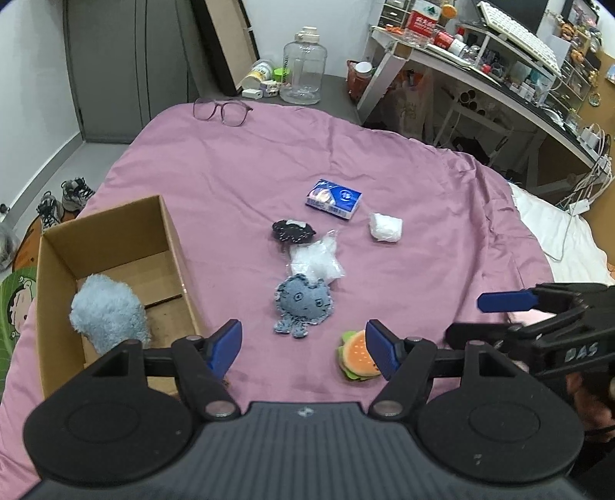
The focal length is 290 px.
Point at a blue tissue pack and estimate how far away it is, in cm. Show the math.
Location: (329, 197)
Opposite edges: (311, 190), (357, 207)
Apparent size = √((357 − 311)² + (207 − 190)²) = 49 px
Real size ≈ 7.4 cm
Depth = focal length × real size / apparent size = 290 × 7.4 / 49 = 43.8 cm
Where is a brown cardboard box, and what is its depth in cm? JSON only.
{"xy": [131, 244], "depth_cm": 29.4}
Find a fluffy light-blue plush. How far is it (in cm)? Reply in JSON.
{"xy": [107, 313], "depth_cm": 20.6}
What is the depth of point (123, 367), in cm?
7.5
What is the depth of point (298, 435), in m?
0.050
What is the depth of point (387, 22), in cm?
63.8
